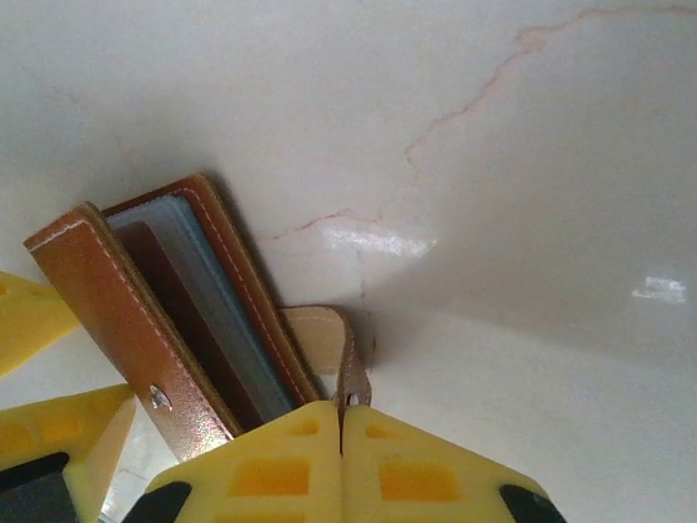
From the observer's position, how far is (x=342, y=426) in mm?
81

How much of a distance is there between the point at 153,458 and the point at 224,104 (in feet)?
0.600

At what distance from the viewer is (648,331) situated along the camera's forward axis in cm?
8.8

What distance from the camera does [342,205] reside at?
0.107 m

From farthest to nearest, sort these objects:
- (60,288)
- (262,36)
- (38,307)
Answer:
1. (38,307)
2. (60,288)
3. (262,36)

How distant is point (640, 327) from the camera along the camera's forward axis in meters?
0.089

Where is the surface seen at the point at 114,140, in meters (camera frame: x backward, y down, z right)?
(-0.133, -0.034, -0.065)

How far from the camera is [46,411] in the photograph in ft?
0.459

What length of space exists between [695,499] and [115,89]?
0.161 meters

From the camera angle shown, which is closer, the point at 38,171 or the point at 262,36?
the point at 262,36

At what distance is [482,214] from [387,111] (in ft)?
0.086

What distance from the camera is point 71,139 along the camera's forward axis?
0.466 ft

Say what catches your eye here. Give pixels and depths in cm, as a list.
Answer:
- wallet [103, 297]: 13.7 cm

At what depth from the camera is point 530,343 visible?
0.332 ft

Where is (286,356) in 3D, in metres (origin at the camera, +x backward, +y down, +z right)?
(-0.130, 0.025, -0.016)

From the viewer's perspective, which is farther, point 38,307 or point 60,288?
point 38,307

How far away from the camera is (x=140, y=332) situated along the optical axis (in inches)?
5.28

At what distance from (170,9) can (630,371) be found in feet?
0.393
